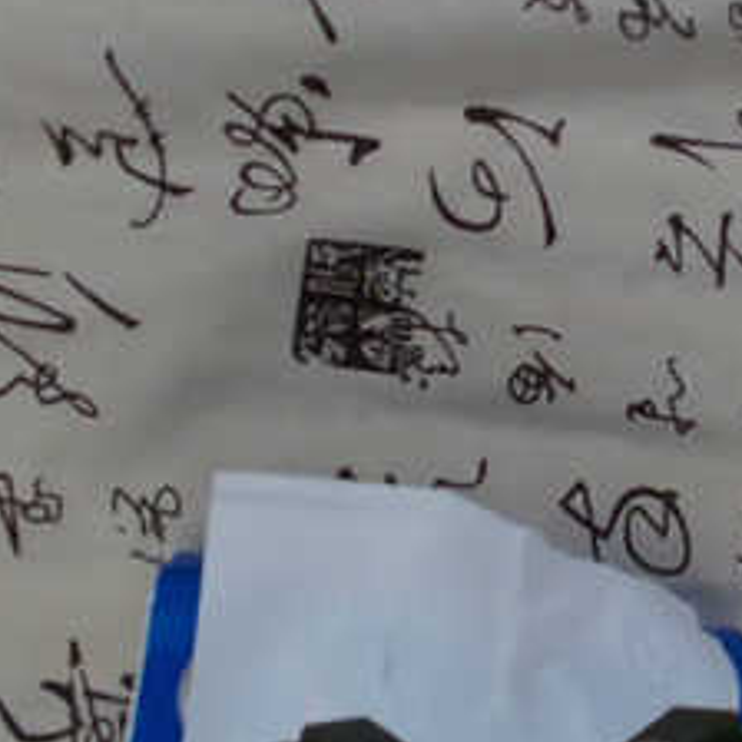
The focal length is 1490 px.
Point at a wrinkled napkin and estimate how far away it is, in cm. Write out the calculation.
Position in the image: (419, 637)
Edge pixels: (199, 607), (732, 667)
Size in the image = sqrt((732 - 199)^2 + (667 - 607)^2) = 536 px
Physical size ≈ 11.6 cm
Depth = focal length * physical size / size in the image = 1490 * 11.6 / 536 = 32.2 cm
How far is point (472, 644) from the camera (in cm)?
31.0
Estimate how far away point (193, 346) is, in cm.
35.9
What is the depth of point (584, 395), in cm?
36.8
